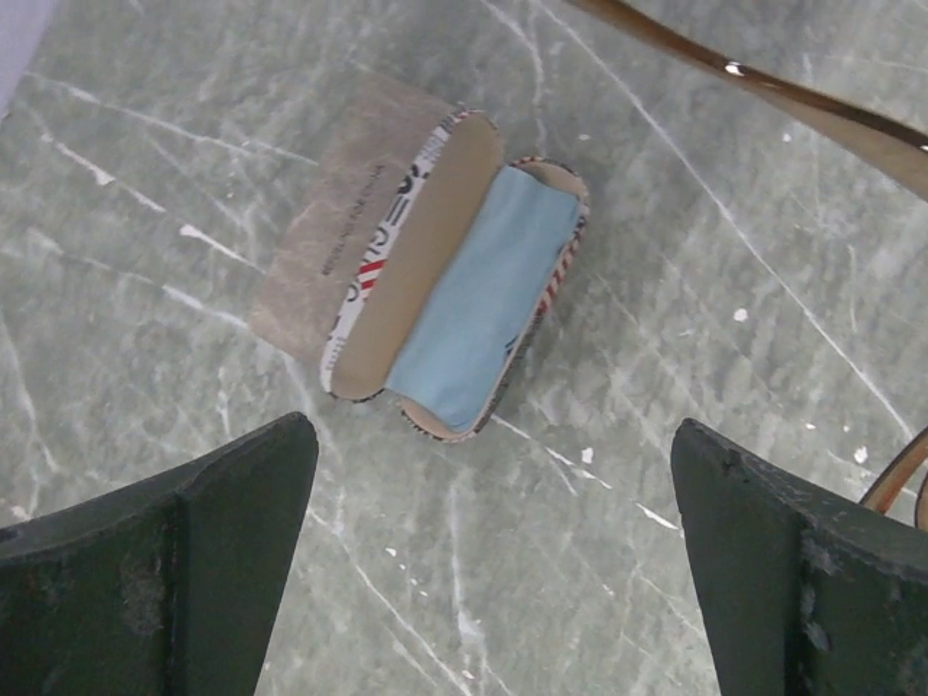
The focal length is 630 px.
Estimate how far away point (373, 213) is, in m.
0.337
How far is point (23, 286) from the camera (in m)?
0.414
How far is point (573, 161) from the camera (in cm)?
35.4
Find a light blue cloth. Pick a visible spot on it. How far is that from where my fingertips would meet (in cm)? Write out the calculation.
Where the fingertips would meet: at (490, 425), depth ~ 14.9 cm
Light blue cloth: at (447, 369), depth ~ 34.7 cm
Forward = object depth - fingertip depth = 34.7 - 14.9 = 19.8 cm
Right of the fingertips ~ -3.2 cm
Down from the fingertips ~ -0.8 cm
Total distance = sqrt(forward**2 + right**2 + down**2) = sqrt(19.8**2 + (-3.2)**2 + (-0.8)**2) = 20.1 cm
